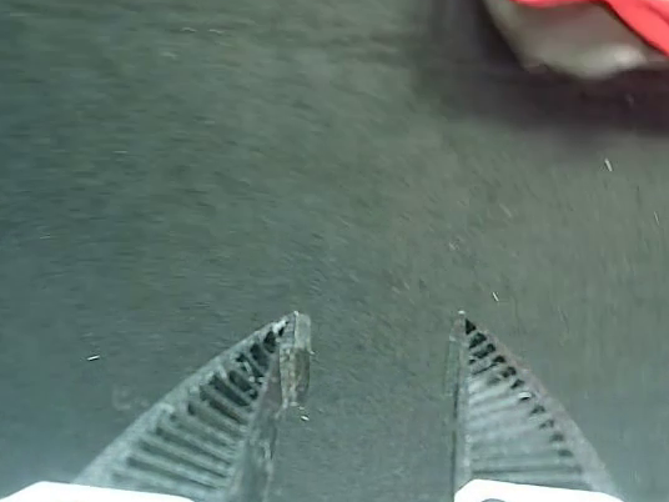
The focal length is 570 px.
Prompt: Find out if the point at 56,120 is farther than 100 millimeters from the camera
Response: yep

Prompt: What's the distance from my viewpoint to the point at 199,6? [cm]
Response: 23.3 centimeters

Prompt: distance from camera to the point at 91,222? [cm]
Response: 22.2 centimeters

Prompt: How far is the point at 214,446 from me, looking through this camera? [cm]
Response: 9.1 centimeters

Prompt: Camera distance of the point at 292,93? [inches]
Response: 9.3 inches

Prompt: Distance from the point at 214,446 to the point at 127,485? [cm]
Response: 1.4 centimeters

